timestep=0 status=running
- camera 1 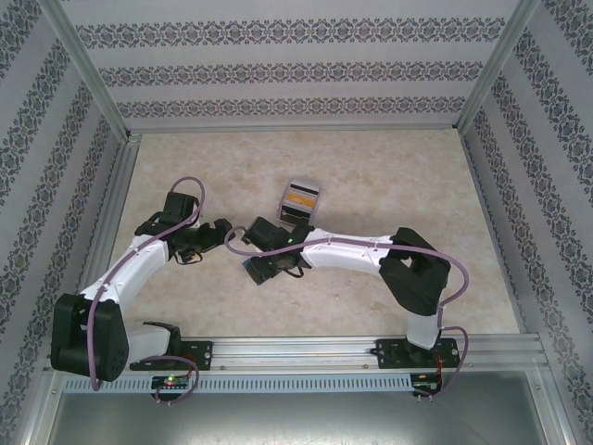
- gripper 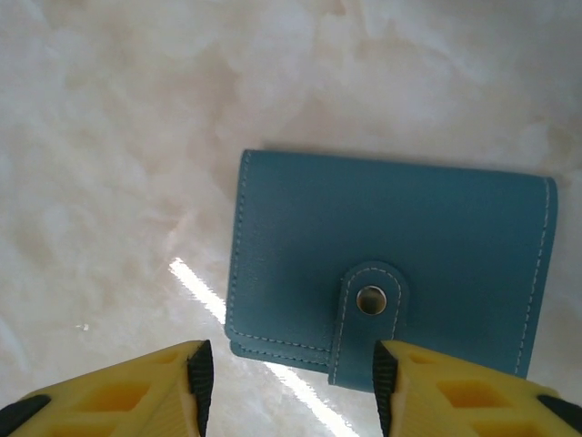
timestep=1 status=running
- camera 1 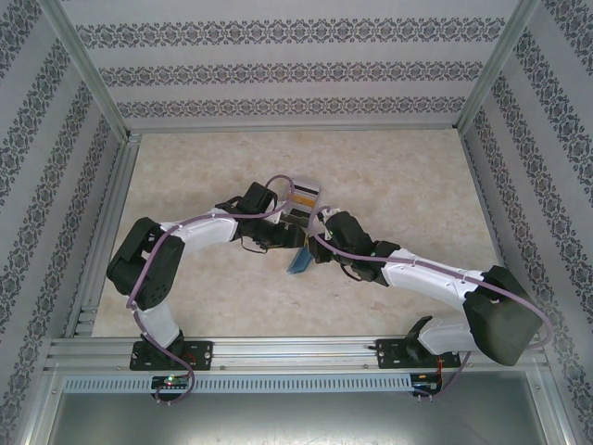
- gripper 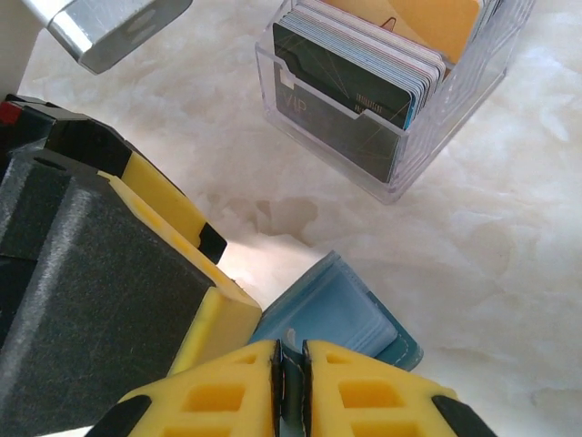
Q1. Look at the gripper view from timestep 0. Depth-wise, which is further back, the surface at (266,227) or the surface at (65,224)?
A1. The surface at (65,224).

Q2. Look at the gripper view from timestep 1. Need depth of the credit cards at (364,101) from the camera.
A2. Approx. 16.2 cm.

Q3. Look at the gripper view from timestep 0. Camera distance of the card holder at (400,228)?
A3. Approx. 12.0 cm.

